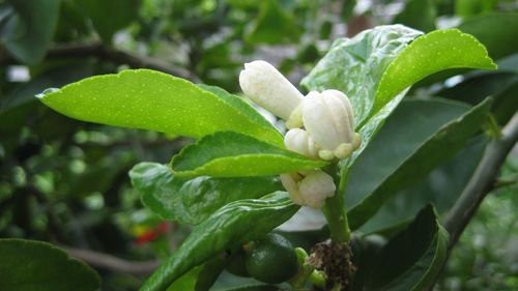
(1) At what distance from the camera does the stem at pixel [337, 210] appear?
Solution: 24.5 centimetres
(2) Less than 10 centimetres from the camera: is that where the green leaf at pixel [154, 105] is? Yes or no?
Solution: No
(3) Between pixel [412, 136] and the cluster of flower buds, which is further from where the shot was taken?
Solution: Pixel [412, 136]
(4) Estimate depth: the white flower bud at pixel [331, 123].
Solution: 22.6 centimetres
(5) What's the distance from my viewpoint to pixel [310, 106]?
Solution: 22.8 centimetres
